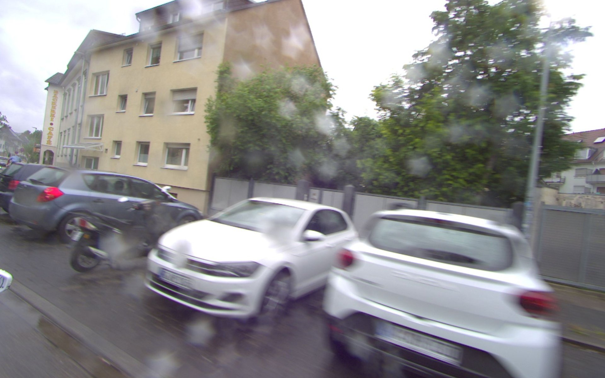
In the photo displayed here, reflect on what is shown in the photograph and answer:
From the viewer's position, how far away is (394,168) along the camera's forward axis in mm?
10503

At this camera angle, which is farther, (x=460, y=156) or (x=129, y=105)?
(x=129, y=105)

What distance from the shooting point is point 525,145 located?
8.25m

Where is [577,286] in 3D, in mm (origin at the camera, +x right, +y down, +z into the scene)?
(6790, 2134, 7725)

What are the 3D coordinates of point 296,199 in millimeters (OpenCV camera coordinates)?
(-285, 66, 11787)

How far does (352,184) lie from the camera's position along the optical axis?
38.8ft

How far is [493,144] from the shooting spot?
357 inches

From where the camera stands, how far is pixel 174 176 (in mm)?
15362

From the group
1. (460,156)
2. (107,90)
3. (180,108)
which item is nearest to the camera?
(460,156)

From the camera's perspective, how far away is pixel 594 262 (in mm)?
7474

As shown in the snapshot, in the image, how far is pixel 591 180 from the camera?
154 feet

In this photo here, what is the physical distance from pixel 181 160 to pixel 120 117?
5.99 m

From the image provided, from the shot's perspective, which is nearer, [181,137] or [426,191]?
[426,191]

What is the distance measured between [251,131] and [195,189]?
4436mm

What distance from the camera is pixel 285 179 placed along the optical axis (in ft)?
41.2

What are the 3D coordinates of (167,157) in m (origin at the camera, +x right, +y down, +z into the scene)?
(-7.10, -2.02, 16.18)

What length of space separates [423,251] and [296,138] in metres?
10.9

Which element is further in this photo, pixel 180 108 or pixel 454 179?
pixel 180 108

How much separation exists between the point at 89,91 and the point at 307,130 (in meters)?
16.6

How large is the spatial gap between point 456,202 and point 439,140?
6.92ft

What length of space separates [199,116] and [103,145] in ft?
28.0

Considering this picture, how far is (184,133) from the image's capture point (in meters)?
15.2

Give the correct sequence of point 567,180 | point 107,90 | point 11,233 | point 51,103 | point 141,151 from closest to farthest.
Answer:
point 11,233
point 141,151
point 107,90
point 51,103
point 567,180
